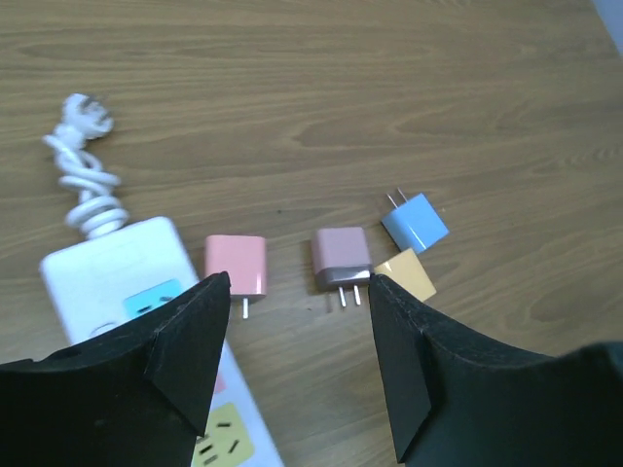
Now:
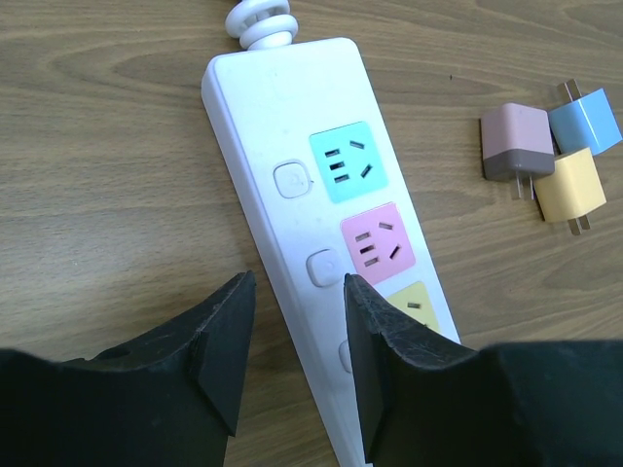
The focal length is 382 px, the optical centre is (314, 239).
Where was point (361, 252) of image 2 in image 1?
hidden
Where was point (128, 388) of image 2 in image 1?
on the gripper
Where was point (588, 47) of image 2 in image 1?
[424, 152]
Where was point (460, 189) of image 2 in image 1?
[294, 305]
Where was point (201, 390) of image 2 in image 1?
on the gripper
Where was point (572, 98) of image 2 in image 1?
[397, 205]
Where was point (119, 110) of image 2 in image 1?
out of view
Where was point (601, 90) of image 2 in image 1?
[421, 195]
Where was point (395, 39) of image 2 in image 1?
[222, 194]
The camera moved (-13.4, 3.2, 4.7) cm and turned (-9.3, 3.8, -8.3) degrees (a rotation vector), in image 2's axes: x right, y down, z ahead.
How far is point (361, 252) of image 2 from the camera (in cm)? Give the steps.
Same point in image 1: hidden, so can't triangulate
Estimated depth ≈ 18.0 cm
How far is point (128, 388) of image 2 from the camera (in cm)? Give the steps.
Same point in image 1: it moves with the camera, so can't triangulate
Estimated depth ≈ 4.9 cm
